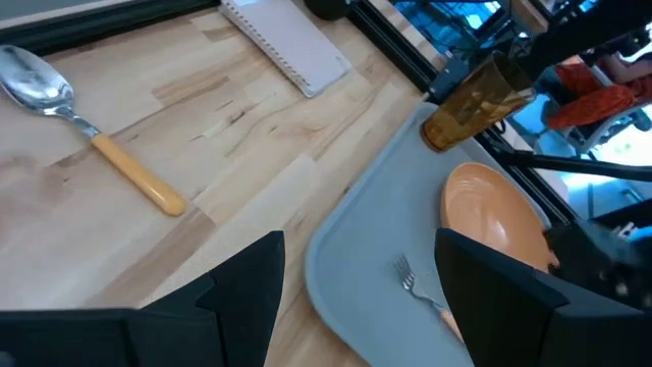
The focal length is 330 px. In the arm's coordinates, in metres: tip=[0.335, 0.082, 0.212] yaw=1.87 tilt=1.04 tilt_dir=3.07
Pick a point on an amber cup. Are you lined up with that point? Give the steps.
Amber cup: at (474, 97)
Spot straight below the gripper: (203, 339)
Error right in the picture ≈ 0.290 m
Error up in the picture ≈ 0.329 m
Picture right, in the arm's axes = (cos(yaw), sin(yaw)) = (cos(1.87), sin(1.87)) = (-0.295, 0.956)
Picture up, in the arm's axes = (-sin(yaw), cos(yaw)) = (-0.956, -0.295)
Move = error right × picture right + error up × picture up = 0.290 × (-0.295, 0.956) + 0.329 × (-0.956, -0.295) = (-0.400, 0.180) m
Goal = tip + move = (0.335, 0.082) + (-0.400, 0.180) = (-0.065, 0.262) m
Distance to move = √((-0.400)² + 0.180²) = 0.439 m
Lined up (within 0.02 m)? 0.439 ≥ 0.02, so no
